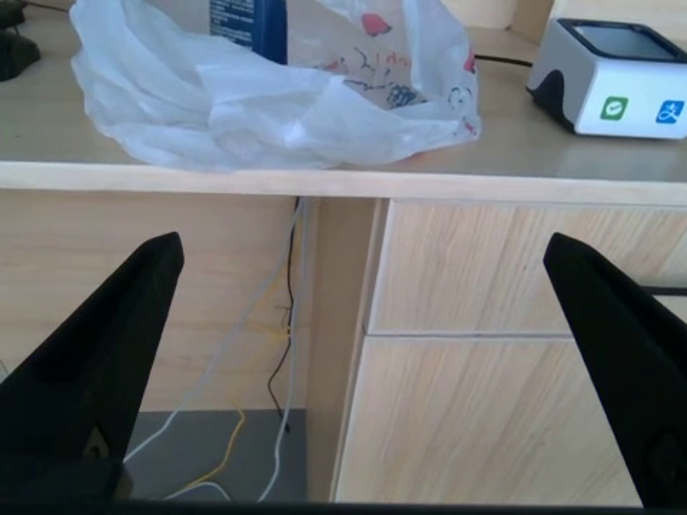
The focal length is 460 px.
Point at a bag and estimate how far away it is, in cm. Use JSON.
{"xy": [276, 86], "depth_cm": 20.3}
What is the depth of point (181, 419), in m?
1.123
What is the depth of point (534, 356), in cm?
38.9
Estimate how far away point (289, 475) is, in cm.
106.4
